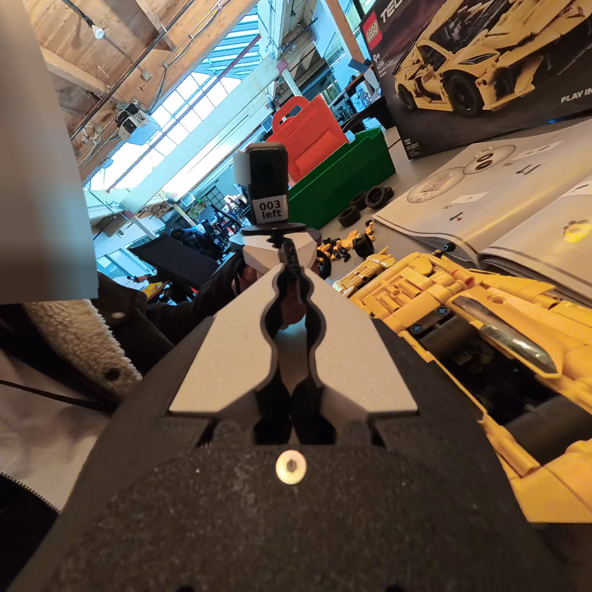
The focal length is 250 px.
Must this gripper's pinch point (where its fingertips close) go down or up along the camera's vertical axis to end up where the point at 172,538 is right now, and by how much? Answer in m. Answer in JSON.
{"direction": "down", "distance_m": 0.055}

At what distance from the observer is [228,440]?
0.057m

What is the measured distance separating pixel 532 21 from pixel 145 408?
19.41 inches

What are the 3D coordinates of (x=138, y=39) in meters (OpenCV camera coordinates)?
(-2.332, -3.791, 3.673)

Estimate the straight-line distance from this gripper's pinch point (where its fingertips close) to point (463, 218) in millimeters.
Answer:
212

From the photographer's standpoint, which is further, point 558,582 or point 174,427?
point 174,427

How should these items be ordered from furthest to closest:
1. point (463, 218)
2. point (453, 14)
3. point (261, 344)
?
point (453, 14)
point (463, 218)
point (261, 344)

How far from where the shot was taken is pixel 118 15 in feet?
10.453

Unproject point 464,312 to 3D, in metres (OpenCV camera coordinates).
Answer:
(0.087, 0.009, 0.128)

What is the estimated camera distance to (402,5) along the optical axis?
1.218 feet

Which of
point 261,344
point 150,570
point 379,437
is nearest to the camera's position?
point 150,570

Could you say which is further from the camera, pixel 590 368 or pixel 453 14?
pixel 453 14

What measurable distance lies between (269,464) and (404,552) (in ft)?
0.085

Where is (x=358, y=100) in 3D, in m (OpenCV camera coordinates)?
(0.964, -3.037, 3.855)

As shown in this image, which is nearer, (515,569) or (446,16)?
(515,569)

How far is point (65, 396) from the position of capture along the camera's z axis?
0.859ft

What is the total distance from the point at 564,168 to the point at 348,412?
30.1 cm

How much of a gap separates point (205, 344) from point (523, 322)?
13.8 cm

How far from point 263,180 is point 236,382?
24.7 cm

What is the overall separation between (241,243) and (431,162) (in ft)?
1.498

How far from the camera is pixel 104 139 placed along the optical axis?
4.213 m

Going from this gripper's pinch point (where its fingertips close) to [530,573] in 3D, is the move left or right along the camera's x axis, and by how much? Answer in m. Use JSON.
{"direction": "right", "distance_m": 0.039}

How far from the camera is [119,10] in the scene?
3.151 m

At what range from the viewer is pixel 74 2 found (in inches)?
108.32

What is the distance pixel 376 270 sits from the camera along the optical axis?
0.254m

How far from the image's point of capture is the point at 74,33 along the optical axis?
3.025 meters

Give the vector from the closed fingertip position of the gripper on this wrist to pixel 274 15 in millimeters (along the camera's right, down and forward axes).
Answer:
(-418, -5546, 4778)
